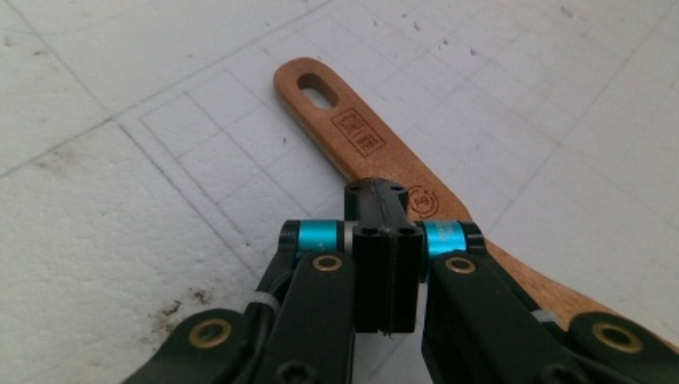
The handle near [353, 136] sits 5.1 inches from the camera.
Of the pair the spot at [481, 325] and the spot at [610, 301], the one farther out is the spot at [610, 301].
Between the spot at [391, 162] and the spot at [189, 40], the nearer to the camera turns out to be the spot at [391, 162].
